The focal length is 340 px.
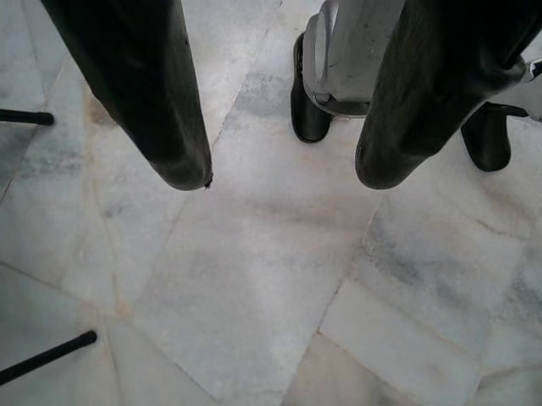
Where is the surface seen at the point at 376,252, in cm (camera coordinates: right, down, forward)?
(19.1, 8.2, 61.0)

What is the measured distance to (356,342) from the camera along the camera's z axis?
60.5cm

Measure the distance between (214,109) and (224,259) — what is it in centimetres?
27.7

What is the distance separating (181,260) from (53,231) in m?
0.251

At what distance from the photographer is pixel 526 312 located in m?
0.599

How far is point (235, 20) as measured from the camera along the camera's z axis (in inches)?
24.32

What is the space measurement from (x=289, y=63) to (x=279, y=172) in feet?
0.660

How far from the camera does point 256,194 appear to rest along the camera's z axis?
2.029 ft

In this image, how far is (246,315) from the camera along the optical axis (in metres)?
0.616

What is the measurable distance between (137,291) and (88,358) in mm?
157

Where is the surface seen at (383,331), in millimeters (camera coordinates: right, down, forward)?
(203, 224, 604)

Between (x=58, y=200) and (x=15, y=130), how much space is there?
6.18 inches

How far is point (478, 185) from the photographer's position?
1.963 ft

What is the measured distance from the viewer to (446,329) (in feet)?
1.975

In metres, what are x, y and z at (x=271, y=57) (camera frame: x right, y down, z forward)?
(0.001, -0.276, 0.616)

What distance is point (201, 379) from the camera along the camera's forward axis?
0.615 m

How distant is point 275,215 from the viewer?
0.616 meters

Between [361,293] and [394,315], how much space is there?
71mm
